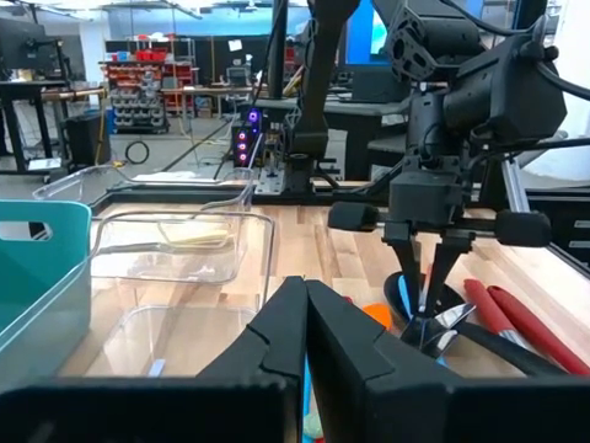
### Under 10 inches from my fingertips to the red slim plastic utensil handle near (538, 334)? Return a boolean.
False

